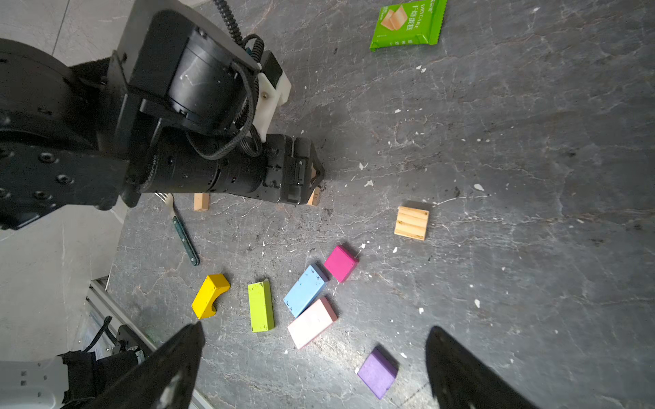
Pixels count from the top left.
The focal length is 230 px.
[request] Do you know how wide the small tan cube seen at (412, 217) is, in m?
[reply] 0.029 metres
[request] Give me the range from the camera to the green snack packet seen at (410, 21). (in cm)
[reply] 27.5 centimetres
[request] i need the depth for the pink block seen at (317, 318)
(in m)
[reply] 0.273 metres
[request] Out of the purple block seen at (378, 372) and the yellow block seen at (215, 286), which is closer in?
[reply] the purple block
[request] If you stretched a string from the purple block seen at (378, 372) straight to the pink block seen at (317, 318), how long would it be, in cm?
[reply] 8.1 centimetres
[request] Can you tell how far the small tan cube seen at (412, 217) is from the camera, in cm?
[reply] 24.1 centimetres
